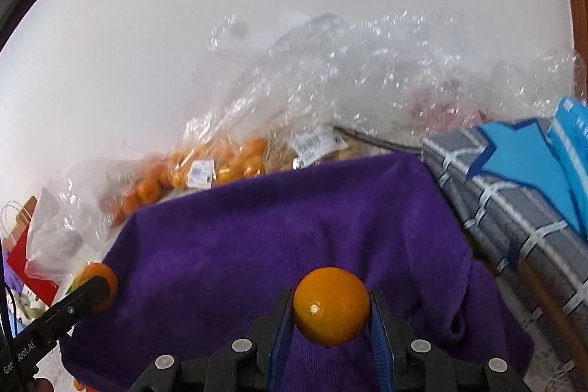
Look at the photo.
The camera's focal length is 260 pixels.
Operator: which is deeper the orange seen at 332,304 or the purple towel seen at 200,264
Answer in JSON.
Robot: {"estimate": "purple towel"}
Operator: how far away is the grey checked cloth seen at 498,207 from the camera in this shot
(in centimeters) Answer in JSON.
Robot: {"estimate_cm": 13.4}
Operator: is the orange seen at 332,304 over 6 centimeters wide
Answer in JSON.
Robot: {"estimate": false}
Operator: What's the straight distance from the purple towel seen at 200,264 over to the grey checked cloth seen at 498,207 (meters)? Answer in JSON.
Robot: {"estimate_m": 0.239}
